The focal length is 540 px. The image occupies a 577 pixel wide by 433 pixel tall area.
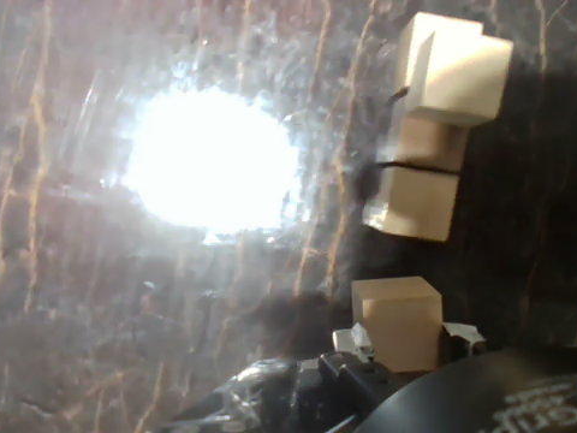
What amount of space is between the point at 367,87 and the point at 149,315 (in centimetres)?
15.6

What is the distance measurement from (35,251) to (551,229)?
25.6cm

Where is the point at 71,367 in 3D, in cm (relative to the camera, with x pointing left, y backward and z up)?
(10.8, -27.7, -7.5)

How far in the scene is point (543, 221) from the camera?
271mm

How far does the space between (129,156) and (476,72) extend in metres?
0.163

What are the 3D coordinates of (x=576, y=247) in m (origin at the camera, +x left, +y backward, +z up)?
(-0.146, -0.272, -0.016)

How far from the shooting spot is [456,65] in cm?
20.5

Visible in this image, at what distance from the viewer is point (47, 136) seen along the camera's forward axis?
267 mm

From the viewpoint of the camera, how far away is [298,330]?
0.275 meters

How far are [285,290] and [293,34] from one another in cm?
12.5

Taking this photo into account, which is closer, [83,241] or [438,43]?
[438,43]

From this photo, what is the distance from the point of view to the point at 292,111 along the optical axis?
0.266 m

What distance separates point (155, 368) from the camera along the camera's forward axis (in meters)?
0.277

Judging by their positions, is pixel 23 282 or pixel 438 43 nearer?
pixel 438 43

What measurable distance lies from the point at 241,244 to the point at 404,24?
13.3 centimetres

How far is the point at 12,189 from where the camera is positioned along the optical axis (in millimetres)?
269

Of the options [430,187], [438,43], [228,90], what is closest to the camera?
[438,43]

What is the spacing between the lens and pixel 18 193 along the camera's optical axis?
269mm

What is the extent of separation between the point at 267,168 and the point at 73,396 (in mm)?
150

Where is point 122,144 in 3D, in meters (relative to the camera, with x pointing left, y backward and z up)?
(0.080, -0.267, 0.035)

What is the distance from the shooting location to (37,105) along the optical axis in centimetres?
26.6

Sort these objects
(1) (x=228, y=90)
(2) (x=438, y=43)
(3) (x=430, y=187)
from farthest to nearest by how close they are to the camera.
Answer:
(1) (x=228, y=90), (3) (x=430, y=187), (2) (x=438, y=43)

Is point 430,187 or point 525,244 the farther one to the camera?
point 525,244
